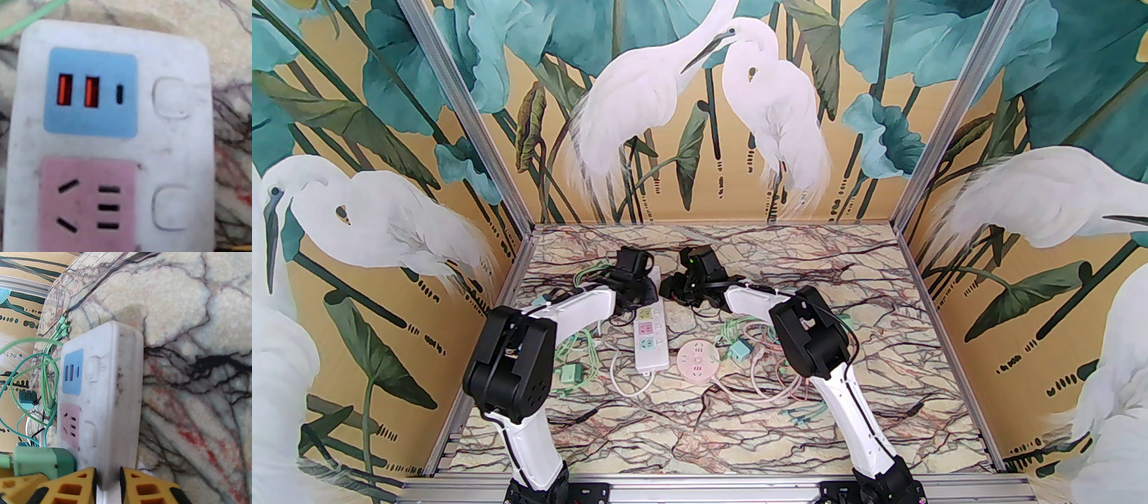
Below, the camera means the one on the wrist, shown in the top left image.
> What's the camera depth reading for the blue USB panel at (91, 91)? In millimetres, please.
125
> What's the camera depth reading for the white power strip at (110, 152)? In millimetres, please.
123
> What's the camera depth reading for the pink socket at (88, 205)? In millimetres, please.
119
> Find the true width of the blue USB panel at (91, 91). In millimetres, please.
34
